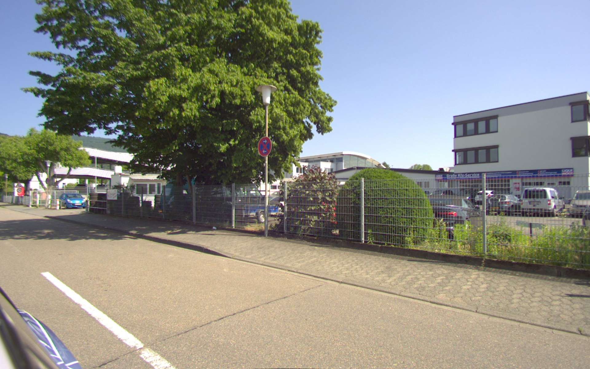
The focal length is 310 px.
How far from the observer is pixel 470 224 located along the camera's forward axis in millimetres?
7043

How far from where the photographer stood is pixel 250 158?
1073cm

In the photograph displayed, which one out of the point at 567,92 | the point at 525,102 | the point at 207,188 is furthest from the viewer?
the point at 525,102

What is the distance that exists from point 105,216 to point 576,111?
153ft

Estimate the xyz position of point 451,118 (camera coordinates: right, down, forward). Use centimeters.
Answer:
(2089, -820, 3972)

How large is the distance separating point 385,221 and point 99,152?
53616 mm

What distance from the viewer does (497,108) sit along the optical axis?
3587 cm

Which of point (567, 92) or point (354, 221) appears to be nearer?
point (354, 221)

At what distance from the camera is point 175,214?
13.5 m

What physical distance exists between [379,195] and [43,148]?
46353 millimetres

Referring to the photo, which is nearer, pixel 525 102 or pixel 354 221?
pixel 354 221

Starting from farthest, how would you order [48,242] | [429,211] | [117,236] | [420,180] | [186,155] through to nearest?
1. [186,155]
2. [117,236]
3. [48,242]
4. [429,211]
5. [420,180]

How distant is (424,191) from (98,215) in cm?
1667

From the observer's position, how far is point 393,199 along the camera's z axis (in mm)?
7284

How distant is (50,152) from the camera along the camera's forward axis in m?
39.0

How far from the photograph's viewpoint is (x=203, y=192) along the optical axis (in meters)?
14.2

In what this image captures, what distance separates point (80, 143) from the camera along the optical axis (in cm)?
4272

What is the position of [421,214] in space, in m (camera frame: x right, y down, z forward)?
(3.15, 0.72, 7.36)

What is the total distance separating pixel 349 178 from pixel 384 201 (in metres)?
1.12

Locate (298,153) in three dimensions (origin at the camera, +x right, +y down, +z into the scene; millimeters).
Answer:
(359, -1339, 13956)

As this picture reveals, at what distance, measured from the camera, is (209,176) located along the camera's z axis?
1425 cm

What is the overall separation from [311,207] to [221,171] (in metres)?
5.98

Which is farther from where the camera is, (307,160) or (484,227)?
(307,160)
